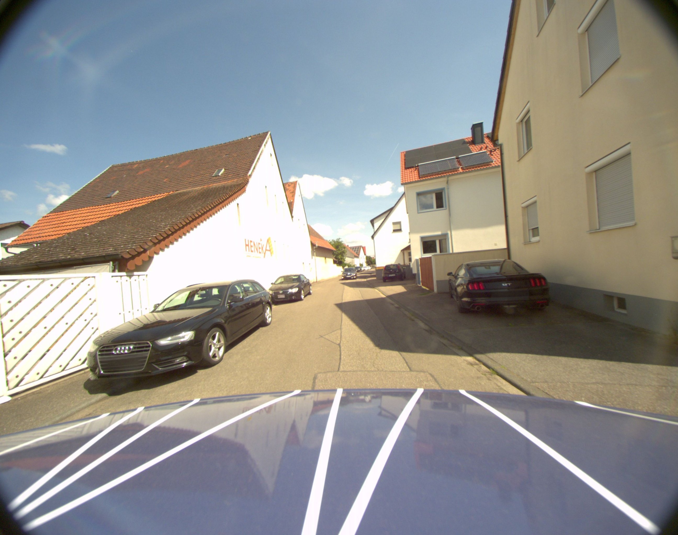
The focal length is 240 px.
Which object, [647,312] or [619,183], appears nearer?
[647,312]

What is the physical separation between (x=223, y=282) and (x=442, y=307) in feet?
25.3

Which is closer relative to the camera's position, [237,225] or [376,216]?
[237,225]

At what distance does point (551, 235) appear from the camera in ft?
21.4

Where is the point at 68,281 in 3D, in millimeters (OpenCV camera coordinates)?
(-5821, 235, 5098)

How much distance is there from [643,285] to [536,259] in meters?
3.79

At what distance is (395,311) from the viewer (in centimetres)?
849

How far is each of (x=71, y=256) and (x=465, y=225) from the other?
16652 mm

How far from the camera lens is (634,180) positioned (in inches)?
157

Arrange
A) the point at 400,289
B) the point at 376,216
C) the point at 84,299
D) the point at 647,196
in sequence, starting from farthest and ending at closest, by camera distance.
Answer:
the point at 376,216 > the point at 400,289 > the point at 84,299 > the point at 647,196

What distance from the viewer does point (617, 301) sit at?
446 centimetres

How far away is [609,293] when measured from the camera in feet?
15.2

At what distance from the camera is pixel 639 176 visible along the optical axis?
12.6 feet

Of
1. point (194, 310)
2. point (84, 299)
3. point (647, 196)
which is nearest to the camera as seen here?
point (647, 196)

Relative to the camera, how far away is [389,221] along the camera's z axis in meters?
27.9

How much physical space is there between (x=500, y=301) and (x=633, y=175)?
9.61 ft

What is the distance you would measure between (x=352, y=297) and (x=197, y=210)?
25.0 feet

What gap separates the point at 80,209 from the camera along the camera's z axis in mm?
13824

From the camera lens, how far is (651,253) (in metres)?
3.74

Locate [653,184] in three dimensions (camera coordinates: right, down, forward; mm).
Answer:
(4751, -1299, 3610)

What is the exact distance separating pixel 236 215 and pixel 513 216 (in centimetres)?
1111

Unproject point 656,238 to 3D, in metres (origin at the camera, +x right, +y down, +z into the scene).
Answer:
(4.84, -0.48, 3.64)

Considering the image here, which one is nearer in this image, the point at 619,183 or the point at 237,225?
the point at 619,183
